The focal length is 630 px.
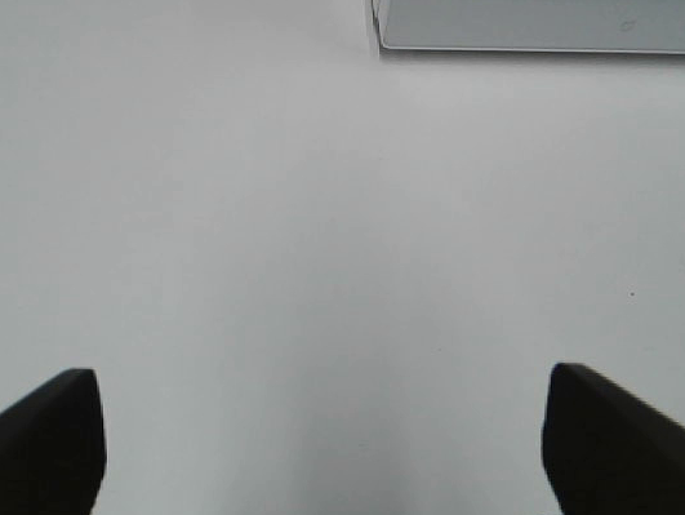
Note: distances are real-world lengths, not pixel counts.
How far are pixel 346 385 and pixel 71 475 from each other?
0.804 feet

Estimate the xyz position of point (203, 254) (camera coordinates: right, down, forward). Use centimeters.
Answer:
(-8.3, -0.2, 37.7)

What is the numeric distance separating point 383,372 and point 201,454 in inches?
4.09

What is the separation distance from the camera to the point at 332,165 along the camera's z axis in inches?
16.47

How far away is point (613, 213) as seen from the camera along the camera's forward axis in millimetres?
416

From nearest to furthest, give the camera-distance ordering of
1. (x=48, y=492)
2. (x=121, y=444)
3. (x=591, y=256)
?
1. (x=48, y=492)
2. (x=121, y=444)
3. (x=591, y=256)

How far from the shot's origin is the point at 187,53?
1.503 feet

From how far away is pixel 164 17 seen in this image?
1.556 ft

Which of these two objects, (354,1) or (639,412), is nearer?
(639,412)

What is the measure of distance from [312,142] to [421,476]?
222 millimetres

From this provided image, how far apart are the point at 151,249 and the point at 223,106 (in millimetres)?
120

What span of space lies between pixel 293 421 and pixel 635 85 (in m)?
0.35

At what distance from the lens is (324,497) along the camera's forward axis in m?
0.31

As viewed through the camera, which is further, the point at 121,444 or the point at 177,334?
the point at 177,334

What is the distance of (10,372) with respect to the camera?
1.096 feet

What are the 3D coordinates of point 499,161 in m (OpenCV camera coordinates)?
(0.106, -0.064, 0.430)

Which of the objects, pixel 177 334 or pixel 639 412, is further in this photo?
pixel 177 334

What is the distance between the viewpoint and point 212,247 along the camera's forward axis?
15.00 inches

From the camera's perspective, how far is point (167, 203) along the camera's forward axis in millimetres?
394

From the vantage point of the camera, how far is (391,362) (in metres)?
0.35

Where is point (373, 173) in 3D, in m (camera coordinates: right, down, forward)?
(0.020, -0.055, 0.418)

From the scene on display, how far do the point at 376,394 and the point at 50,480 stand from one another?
25.5 centimetres

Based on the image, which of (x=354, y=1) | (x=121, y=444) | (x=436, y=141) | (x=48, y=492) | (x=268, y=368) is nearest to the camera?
(x=48, y=492)
